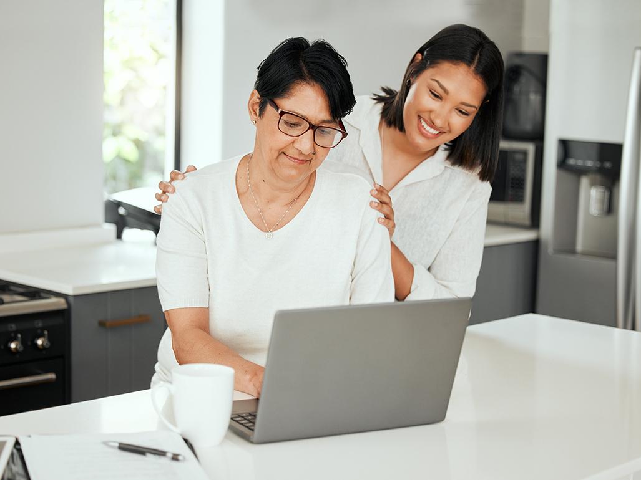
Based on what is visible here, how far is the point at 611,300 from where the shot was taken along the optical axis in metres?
3.66

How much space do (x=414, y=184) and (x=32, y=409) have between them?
4.28 feet

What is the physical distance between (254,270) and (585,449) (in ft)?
2.27

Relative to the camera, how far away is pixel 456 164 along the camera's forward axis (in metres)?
2.16

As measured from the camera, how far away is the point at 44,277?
2.67 meters

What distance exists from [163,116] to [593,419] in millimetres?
2738

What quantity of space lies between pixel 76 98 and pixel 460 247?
1.73 m

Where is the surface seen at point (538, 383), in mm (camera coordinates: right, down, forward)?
(432, 285, 1746)

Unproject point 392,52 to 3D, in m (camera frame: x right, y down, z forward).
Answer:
(0.32, -0.83, 3.89)

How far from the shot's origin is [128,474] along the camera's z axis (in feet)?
3.75

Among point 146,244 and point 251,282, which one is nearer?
point 251,282

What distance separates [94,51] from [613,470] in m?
2.54

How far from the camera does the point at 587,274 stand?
3732 millimetres

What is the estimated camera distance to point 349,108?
1.64 metres

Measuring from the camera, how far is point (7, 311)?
2473 mm

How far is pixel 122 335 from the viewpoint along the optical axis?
8.96 feet

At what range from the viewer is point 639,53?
11.2ft

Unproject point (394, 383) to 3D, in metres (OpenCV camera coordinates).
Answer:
(0.12, 0.23, 1.39)

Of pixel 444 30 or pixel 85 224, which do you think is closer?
pixel 444 30

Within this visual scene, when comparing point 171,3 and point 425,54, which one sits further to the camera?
point 171,3

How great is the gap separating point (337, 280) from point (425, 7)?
2.52 metres
